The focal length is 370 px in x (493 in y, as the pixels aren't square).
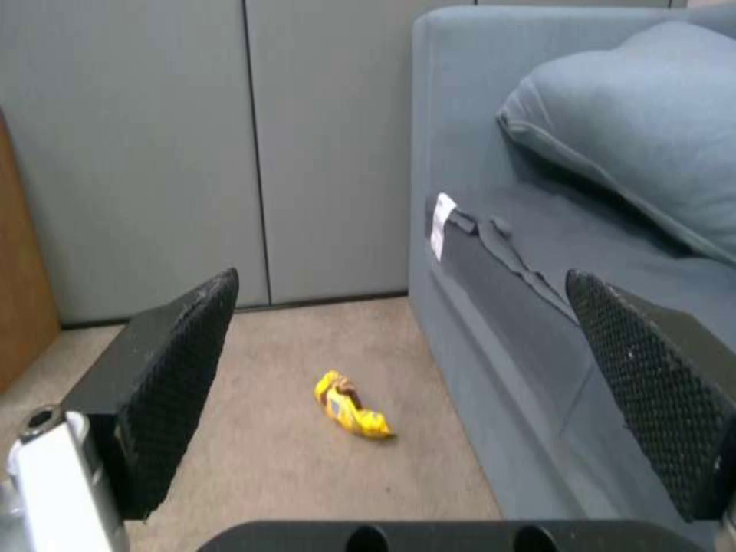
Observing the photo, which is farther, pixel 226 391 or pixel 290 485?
pixel 226 391

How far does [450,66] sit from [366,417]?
593 millimetres

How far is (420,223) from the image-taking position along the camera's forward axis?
92.3cm

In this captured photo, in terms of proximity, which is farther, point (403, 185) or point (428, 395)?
point (403, 185)

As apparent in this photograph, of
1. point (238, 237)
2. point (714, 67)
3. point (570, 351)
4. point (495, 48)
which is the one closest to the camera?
point (570, 351)

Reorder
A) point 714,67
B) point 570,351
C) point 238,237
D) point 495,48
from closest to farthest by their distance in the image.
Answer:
point 570,351 < point 714,67 < point 495,48 < point 238,237

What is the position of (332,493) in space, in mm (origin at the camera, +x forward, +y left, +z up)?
(625, 60, -277)

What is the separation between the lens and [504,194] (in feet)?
2.429

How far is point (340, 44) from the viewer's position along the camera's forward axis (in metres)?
0.921

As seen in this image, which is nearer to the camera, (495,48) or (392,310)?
(495,48)

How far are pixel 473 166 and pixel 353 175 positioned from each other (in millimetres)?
337

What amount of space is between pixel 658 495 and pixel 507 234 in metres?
0.311

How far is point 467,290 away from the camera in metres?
0.606

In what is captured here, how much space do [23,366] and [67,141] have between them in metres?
0.417

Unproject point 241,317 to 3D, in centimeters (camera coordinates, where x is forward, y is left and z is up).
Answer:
(111.6, 37.9, -9.5)

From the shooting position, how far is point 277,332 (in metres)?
1.041

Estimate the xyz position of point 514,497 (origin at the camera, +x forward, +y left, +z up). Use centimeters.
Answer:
(50.1, -19.9, -22.7)

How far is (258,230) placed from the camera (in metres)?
1.065

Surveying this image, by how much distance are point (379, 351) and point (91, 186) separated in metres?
0.808

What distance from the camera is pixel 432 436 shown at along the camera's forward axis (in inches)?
28.61

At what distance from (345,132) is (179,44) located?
42.1 cm

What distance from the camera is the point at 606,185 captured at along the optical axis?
0.613m

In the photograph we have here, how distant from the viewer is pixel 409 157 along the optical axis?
3.446 feet
